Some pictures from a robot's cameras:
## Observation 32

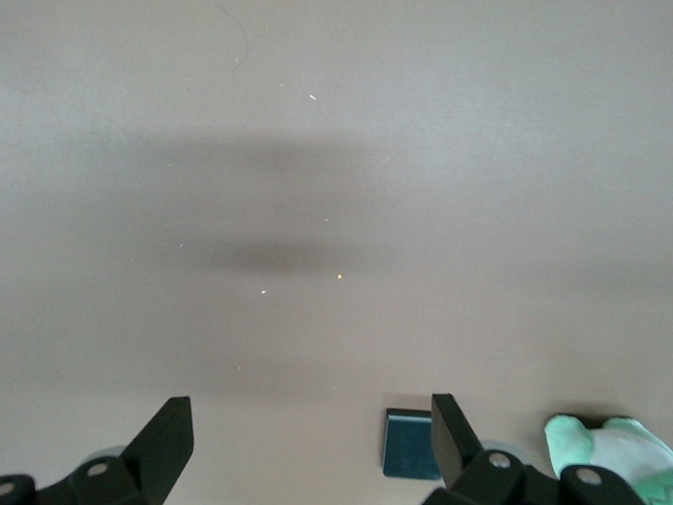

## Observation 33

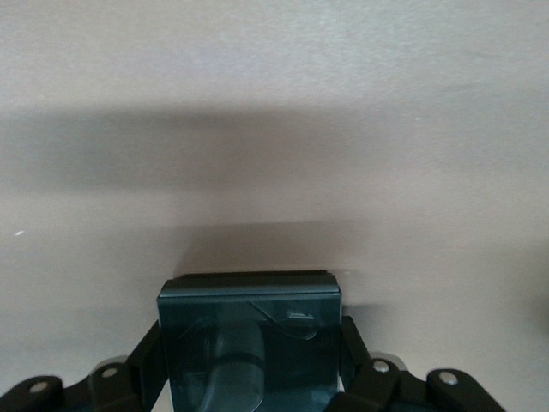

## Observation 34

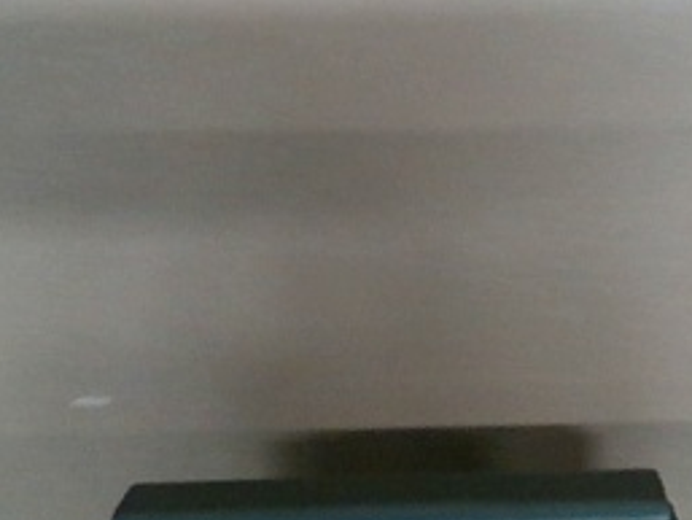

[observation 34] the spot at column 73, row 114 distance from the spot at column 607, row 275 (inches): 3.1
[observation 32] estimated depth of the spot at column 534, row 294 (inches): 16.6
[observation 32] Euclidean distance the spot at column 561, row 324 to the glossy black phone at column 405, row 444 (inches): 8.6
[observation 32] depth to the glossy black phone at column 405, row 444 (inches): 18.3
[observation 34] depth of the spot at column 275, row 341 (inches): 6.2
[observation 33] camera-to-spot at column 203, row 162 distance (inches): 5.0
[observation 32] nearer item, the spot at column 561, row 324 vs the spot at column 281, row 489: spot at column 561, row 324
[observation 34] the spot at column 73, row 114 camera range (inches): 6.0
